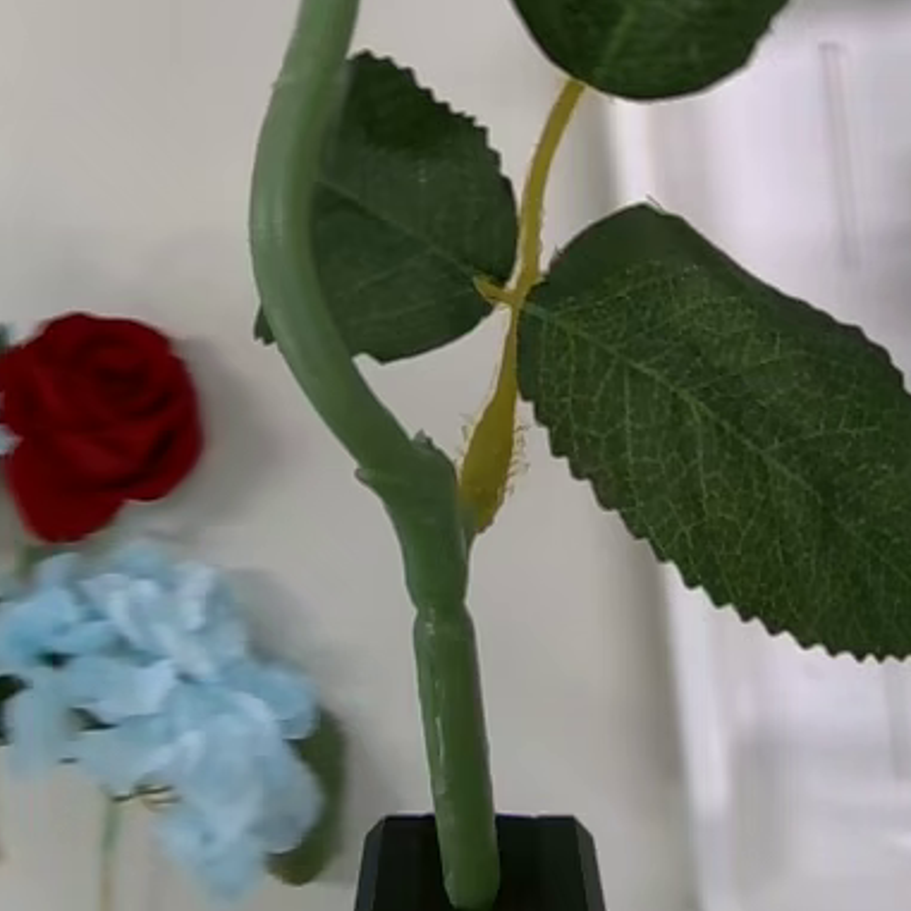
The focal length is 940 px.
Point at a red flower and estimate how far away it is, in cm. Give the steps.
Location: (92, 417)
Endpoints: (2, 461), (188, 368)
Size in pixels = sqrt((188 - 2)^2 + (461 - 368)^2) = 208 px
Actual size: about 8.2 cm
Depth = focal length * actual size / size in pixels = 940 * 8.2 / 208 = 37.1 cm
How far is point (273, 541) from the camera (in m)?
0.416
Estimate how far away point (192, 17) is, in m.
0.404
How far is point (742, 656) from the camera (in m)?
0.335
